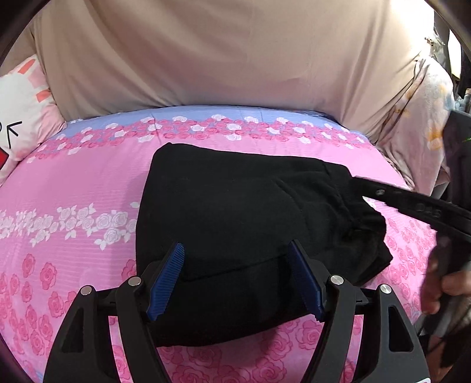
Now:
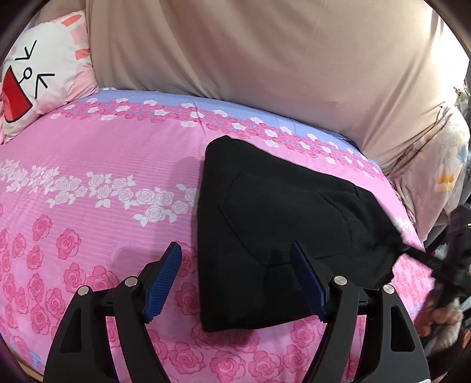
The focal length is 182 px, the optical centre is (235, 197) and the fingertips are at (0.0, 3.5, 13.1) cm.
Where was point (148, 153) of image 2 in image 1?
[106, 177]
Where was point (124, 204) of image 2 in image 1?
[86, 232]
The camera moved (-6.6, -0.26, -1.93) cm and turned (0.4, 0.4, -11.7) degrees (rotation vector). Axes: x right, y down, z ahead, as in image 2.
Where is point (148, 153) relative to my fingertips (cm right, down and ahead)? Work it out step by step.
Match in image 1: (106, 177)
Lens distortion: too large to triangulate
Estimated depth ≈ 26.8 cm
Right of the camera ≈ -14.4 cm
Down from the camera ≈ -7.3 cm
Offset = (right, down, depth) - fingertips = (-14.4, -7.3, 26.8) - (0.0, 3.5, 13.1) = (-14.4, -10.8, 13.7) cm
Between the fingers? no
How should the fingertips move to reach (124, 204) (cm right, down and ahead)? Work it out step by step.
Match in image 1: (86, 232)
Lens distortion: too large to triangulate
Estimated depth ≈ 19.6 cm
Right of the camera ≈ -14.0 cm
Down from the camera ≈ 0.9 cm
Offset = (right, down, depth) - fingertips = (-14.0, 0.9, 19.6) - (0.0, 3.5, 13.1) = (-14.0, -2.6, 6.5) cm
Between the fingers? no
